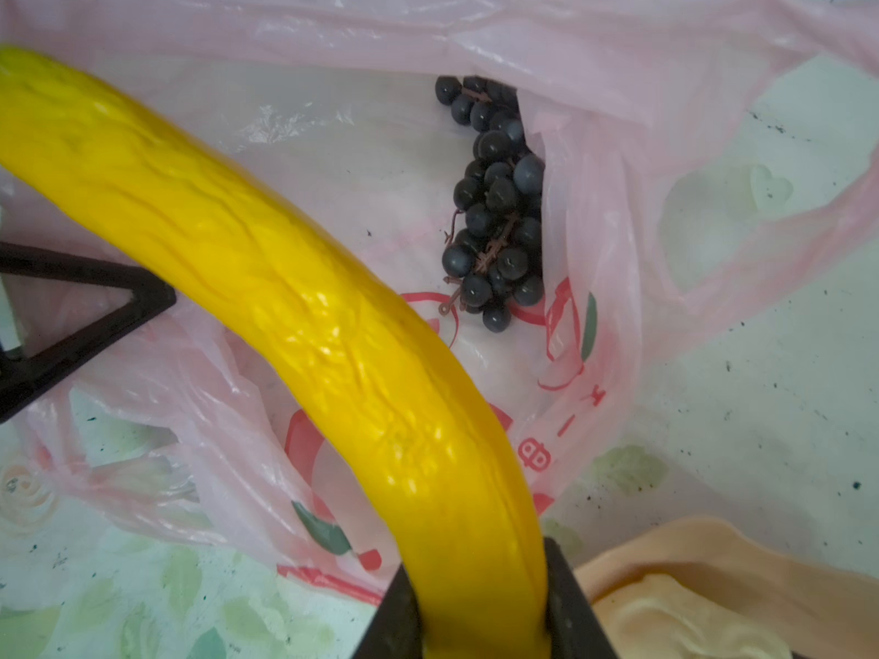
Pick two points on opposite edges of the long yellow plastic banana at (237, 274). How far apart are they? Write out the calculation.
Physical size ~ 13.4 cm
Edges: (48, 58), (543, 623)
Apparent size = sqrt((543 - 48)**2 + (623 - 58)**2) = 751 px
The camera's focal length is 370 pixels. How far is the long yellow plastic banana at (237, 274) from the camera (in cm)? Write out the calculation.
Depth = focal length * physical size / apparent size = 370 * 13.4 / 751 = 6.6 cm
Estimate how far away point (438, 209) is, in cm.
25.8
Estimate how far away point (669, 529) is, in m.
0.168
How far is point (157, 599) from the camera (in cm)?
21.4
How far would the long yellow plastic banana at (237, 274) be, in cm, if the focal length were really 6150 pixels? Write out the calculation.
Depth = focal length * physical size / apparent size = 6150 * 13.4 / 751 = 109.7 cm
